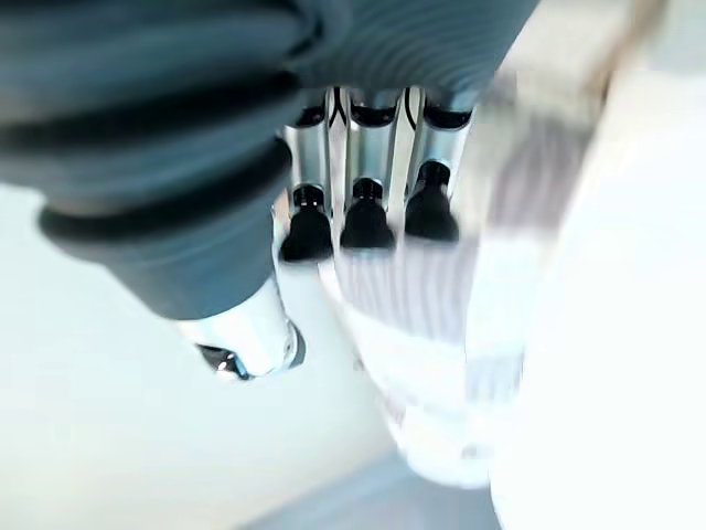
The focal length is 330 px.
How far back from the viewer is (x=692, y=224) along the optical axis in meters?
0.26

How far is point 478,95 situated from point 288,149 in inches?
2.10

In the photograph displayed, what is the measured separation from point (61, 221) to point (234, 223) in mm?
32

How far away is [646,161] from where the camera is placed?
0.825 feet

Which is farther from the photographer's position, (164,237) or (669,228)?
(669,228)

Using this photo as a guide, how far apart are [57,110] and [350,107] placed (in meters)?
0.09

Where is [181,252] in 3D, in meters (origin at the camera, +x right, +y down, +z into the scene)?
(-0.035, -0.006, 0.071)

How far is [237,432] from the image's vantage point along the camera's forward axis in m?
0.96

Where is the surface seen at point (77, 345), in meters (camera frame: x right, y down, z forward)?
(-0.604, 0.152, 0.754)

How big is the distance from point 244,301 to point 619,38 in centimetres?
31.7

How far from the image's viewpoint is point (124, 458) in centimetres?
88.6

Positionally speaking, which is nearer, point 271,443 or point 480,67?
point 480,67

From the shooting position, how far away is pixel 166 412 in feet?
2.86

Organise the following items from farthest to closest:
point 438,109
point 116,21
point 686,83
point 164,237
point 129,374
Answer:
point 129,374 → point 686,83 → point 438,109 → point 164,237 → point 116,21

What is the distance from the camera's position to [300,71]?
62 millimetres

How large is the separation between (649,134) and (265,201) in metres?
0.31

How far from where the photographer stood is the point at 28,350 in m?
0.73

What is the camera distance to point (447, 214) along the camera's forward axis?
0.12m

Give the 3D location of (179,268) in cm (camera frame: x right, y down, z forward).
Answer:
(-4.1, -0.2, 8.3)

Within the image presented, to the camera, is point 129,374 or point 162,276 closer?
point 162,276

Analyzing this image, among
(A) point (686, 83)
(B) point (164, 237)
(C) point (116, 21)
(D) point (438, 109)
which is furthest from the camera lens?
(A) point (686, 83)

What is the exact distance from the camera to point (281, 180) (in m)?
0.07
